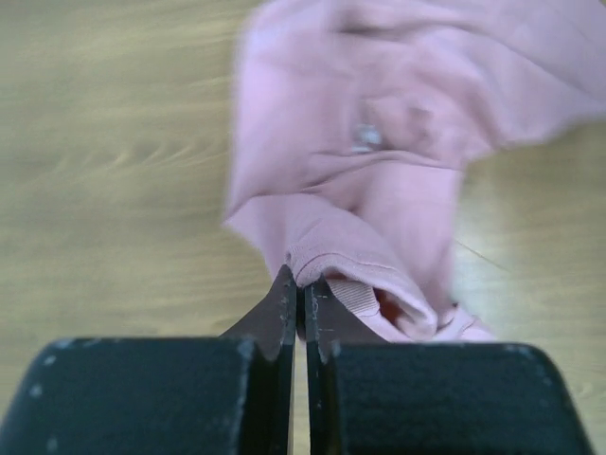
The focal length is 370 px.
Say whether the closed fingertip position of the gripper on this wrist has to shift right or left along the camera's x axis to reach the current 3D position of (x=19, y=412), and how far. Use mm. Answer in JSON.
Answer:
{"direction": "left", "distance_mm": 22}

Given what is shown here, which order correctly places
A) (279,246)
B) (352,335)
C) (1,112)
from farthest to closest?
1. (1,112)
2. (279,246)
3. (352,335)

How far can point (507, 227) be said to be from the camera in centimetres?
31.3

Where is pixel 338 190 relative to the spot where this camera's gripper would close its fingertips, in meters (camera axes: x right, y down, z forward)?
(0.029, -0.047, 0.156)

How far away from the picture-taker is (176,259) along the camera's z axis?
0.336 m

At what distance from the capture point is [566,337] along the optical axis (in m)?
0.312

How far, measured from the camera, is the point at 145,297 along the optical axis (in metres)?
0.339

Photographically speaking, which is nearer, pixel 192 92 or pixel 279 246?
pixel 279 246

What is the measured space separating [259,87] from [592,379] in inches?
14.95

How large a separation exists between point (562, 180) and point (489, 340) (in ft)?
0.492

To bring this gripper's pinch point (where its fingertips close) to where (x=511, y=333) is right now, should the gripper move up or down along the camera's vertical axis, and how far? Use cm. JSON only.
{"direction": "down", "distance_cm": 7.7}

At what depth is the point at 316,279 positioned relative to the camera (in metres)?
0.122

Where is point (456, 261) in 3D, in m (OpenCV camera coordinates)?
(0.131, 0.031, 0.316)

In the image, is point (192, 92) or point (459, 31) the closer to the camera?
point (459, 31)

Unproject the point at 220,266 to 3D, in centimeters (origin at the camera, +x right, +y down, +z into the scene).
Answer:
(-7.7, 3.8, 33.3)

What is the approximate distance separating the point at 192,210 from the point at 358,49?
0.199 metres

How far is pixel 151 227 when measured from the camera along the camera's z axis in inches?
13.25

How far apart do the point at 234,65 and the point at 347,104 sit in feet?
0.356

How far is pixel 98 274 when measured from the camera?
341 millimetres

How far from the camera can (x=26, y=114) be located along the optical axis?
1.125 ft

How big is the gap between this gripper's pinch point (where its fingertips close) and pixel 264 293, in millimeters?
190

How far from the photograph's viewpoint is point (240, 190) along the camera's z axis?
0.314 metres

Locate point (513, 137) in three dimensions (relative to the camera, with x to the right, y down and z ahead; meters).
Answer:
(0.170, -0.071, 0.299)

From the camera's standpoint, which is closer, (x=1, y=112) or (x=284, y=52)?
(x=284, y=52)

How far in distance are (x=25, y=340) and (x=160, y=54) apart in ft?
0.982

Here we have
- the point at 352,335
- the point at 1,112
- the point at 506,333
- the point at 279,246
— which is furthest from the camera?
the point at 1,112

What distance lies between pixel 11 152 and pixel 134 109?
0.128 meters
